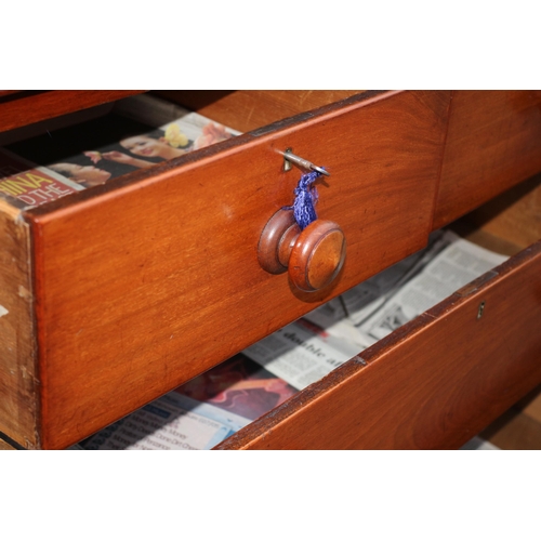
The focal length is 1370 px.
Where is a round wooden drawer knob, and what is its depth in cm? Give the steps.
Location: (302, 250)
Edge pixels: (261, 237), (342, 263)
Apparent span = √((342 - 261)² + (263 - 237)²) = 85 px
Actual span ≈ 5.8 cm
Distance from the camera = focal length · actual span / apparent span = 1370 · 5.8 / 85 = 93.5 cm
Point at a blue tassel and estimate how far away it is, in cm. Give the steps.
Location: (305, 199)
Edge pixels: (301, 229), (311, 171)
Apparent span = √((311 - 301)² + (229 - 171)²) = 59 px
Actual span ≈ 4.0 cm
Distance from the camera = focal length · actual span / apparent span = 1370 · 4.0 / 59 = 92.9 cm
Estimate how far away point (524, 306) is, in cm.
122.2
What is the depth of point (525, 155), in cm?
123.7
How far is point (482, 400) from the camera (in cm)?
123.7
